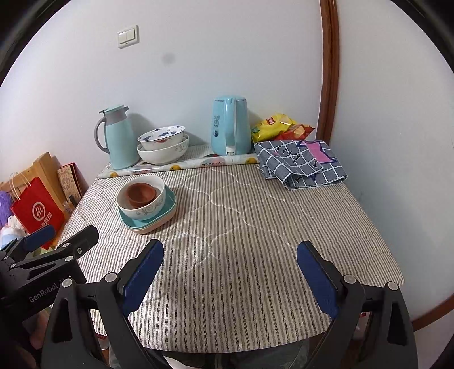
Query: Could you tell me whether the blue kettle near (230, 130) would fit into a gap 2 inches wide? True or false?
Result: False
Query: Find the distance between the blue kettle near (230, 130) and the camera. Reply in plain English.
Result: That's 19.1 inches.
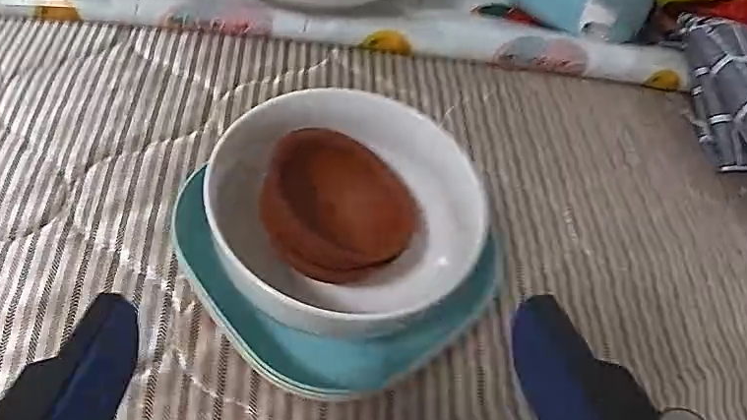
Query: Could you tell me whether the brown bowl near (333, 209) would fit into a gap 1.5 inches wide? True or false?
Result: False
Query: Find the distance between the teal dish near (322, 369) and the camera. Reply in plain English.
Result: That's 9.6 inches.
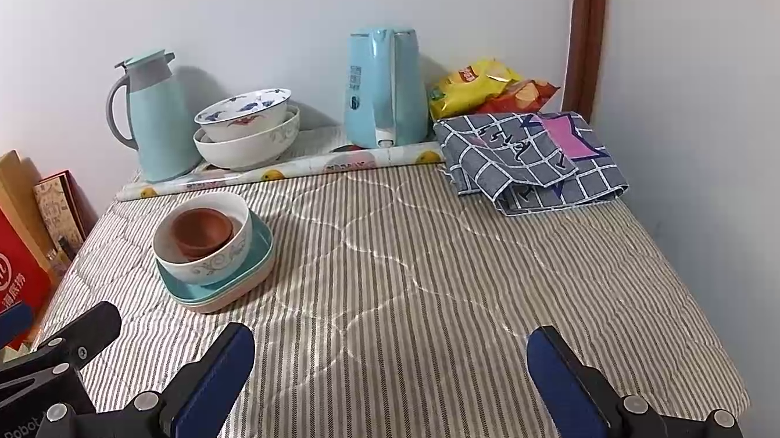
Query: Find the distance between the teal plate and the camera. Reply in plain English.
Result: That's 14.9 inches.
